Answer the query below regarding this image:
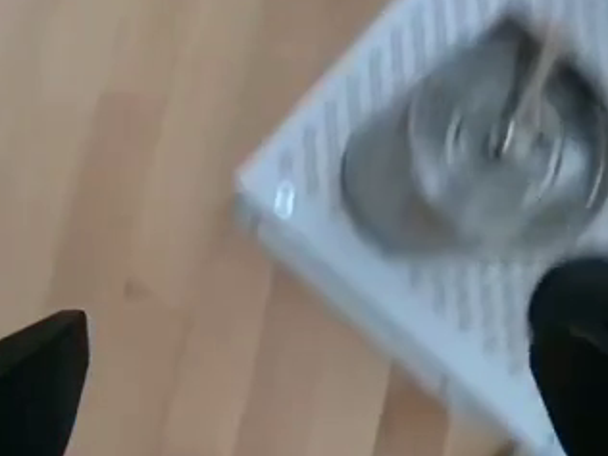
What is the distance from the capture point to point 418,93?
29.7 cm

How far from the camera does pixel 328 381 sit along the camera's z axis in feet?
1.377

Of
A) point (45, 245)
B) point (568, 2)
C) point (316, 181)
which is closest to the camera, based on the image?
point (316, 181)

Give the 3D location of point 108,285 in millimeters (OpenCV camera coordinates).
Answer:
(-128, 38, 399)

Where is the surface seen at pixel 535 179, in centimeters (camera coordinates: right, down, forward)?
(10.8, -2.3, 30.3)

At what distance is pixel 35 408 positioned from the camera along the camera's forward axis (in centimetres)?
8.4

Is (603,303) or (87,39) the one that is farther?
(87,39)

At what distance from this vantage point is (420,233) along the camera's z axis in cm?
28.9

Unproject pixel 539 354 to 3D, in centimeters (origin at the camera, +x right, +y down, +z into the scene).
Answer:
(4.1, 2.2, 11.1)

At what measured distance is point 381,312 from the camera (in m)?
0.291

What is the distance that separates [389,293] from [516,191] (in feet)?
0.252

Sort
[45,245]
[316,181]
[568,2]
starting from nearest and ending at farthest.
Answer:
1. [316,181]
2. [568,2]
3. [45,245]

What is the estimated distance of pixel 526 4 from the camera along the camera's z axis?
1.022 feet

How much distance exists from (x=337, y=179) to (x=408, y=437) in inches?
8.67

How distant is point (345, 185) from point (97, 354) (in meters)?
0.211

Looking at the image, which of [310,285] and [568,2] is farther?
[310,285]

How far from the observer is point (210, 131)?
41.8 cm

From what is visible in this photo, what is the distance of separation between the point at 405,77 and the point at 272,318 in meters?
0.188

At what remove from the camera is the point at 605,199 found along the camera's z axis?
0.311 metres

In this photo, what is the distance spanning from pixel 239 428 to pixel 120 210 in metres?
0.163

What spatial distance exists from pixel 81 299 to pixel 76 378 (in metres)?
0.315

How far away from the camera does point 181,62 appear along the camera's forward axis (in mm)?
418
